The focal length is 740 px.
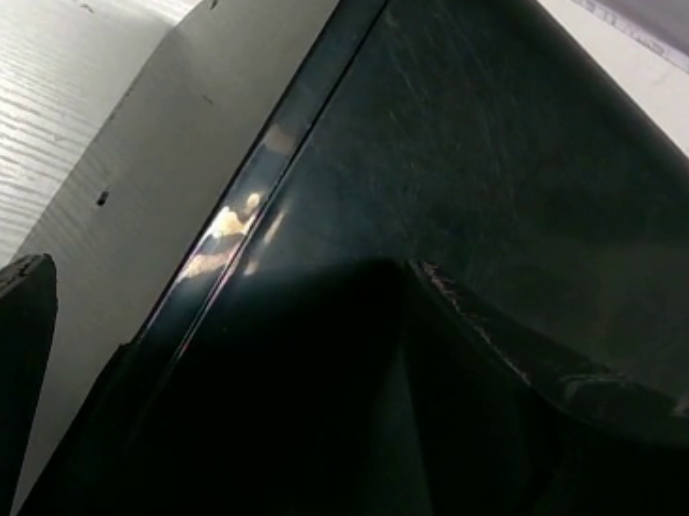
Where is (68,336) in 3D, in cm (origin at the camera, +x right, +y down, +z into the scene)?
(-5.9, 1.7, 15.4)

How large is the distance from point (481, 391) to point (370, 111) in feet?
0.215

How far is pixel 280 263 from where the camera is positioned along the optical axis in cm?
13.8

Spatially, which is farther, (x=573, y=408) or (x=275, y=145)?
(x=275, y=145)

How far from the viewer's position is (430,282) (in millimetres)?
132

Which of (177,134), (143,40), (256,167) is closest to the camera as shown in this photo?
(256,167)

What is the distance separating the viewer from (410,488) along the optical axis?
16.0 centimetres

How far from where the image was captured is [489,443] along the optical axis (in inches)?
3.83

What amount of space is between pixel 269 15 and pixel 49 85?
15.2cm

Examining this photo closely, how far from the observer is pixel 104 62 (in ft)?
0.975

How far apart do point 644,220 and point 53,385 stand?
0.467 feet

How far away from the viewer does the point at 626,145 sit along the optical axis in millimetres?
184

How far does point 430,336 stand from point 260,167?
4.3 cm

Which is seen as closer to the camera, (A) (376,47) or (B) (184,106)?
(A) (376,47)

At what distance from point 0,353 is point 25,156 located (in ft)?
0.628

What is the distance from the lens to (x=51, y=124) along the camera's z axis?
287mm

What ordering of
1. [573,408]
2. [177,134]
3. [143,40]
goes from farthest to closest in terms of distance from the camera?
1. [143,40]
2. [177,134]
3. [573,408]

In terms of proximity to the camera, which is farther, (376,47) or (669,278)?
(669,278)

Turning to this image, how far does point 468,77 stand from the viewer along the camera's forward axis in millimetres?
157

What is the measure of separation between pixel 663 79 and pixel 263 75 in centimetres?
40.4

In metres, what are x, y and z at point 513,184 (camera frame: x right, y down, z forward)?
(0.036, -0.016, 0.165)

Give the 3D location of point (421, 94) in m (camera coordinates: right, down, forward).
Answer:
(0.015, -0.033, 0.151)

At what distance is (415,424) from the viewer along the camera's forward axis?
0.153m
